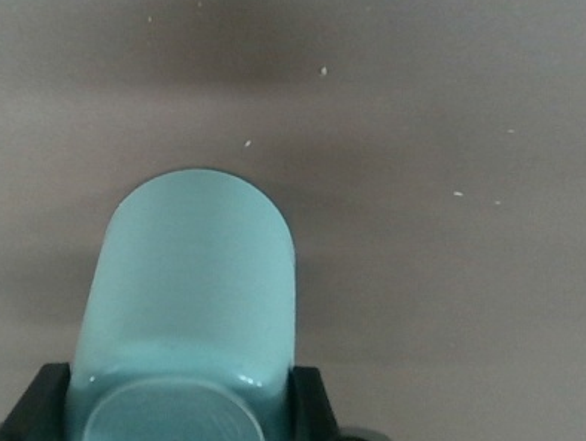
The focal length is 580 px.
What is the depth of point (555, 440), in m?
0.242
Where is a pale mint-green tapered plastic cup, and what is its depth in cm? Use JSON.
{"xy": [177, 398], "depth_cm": 13.1}
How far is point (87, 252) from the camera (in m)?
0.212
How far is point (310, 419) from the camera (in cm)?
12.7
